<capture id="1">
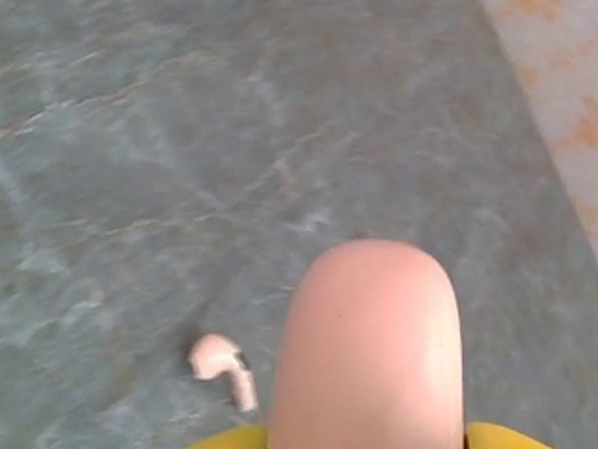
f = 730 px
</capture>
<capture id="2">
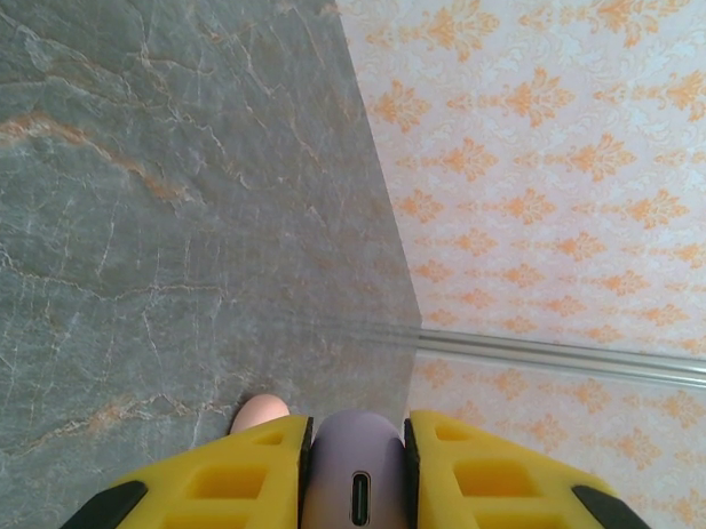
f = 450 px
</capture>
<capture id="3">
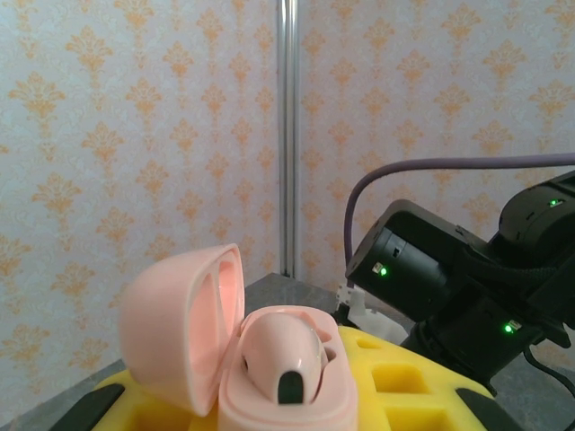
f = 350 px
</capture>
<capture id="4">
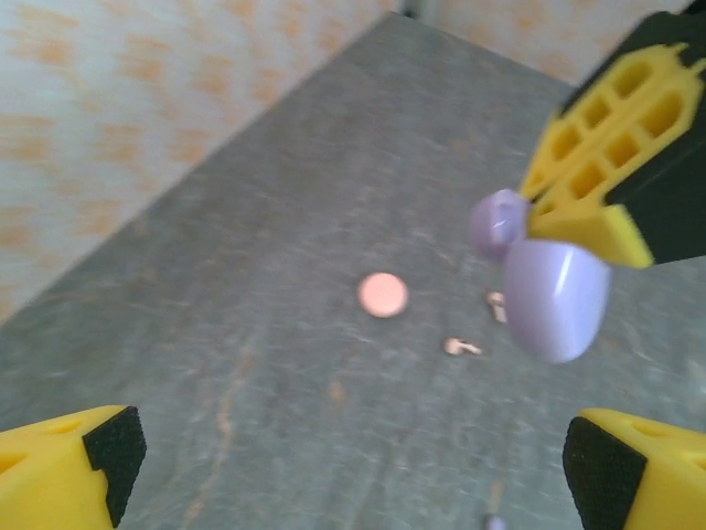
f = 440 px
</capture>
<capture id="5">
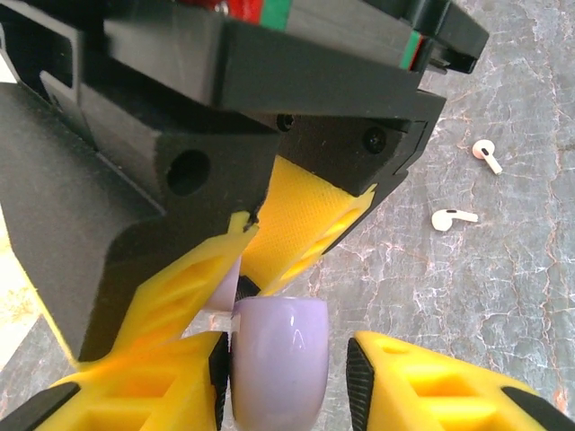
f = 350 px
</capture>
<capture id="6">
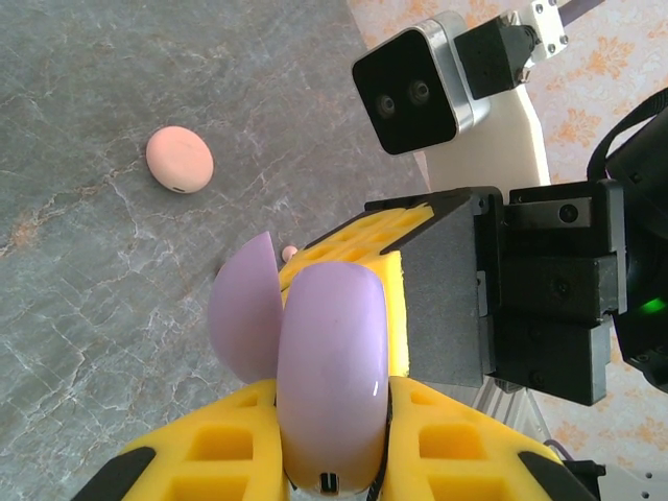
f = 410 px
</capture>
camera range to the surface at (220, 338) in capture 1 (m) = 0.26
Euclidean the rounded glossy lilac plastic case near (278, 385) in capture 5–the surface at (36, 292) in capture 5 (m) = 0.05
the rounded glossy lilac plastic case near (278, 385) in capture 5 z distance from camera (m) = 0.07
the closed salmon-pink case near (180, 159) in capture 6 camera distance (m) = 0.29
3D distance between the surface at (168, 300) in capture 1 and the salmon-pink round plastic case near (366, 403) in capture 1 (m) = 0.21
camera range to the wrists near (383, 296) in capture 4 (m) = 0.46
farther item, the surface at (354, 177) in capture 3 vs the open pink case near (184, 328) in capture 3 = surface at (354, 177) in capture 3
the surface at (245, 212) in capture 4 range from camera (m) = 0.55
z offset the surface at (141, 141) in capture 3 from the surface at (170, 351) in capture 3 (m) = 0.48
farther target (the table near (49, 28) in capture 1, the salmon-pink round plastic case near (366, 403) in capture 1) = table
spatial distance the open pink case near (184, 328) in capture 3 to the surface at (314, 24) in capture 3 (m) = 0.79
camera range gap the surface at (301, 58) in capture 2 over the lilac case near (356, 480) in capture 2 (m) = 0.25
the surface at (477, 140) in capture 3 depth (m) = 0.60
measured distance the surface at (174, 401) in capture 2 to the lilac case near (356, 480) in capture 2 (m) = 0.18
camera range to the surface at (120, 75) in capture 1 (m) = 0.29
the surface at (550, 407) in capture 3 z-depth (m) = 0.48
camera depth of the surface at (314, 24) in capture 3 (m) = 0.73
